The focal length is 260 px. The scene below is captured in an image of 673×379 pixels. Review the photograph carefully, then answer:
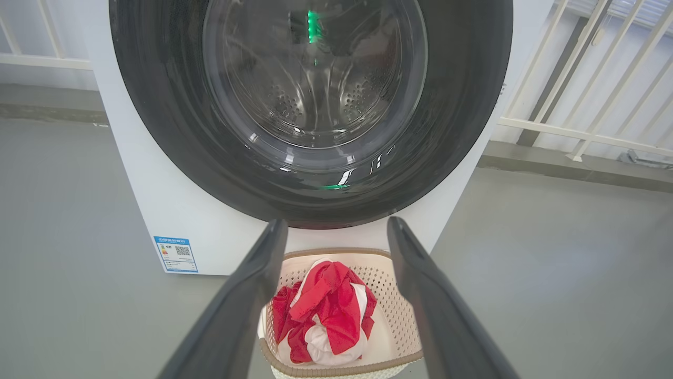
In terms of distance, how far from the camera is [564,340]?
0.55 meters

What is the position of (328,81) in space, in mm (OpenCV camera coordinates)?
(-12, -157, 389)

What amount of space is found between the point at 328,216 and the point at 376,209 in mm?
80

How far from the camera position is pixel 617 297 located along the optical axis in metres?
0.67

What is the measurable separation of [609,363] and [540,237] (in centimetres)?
41.5

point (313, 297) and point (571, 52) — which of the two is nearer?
point (313, 297)

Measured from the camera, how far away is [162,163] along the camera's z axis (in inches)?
15.83

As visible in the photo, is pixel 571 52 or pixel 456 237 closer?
pixel 456 237

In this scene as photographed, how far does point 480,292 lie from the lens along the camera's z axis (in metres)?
0.64

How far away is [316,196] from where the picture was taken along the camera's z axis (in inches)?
16.17

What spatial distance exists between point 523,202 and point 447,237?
1.617 feet

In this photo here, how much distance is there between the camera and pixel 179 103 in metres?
0.33

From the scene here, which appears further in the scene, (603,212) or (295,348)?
(603,212)

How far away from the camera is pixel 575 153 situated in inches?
55.81

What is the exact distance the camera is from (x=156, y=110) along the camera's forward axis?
0.32 metres

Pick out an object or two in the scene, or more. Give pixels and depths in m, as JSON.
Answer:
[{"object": "white railing", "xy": [578, 132], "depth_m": 1.365}]

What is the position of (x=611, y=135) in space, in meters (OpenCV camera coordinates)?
(1.582, -0.289, 1.397)

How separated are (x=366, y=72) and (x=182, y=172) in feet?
1.09
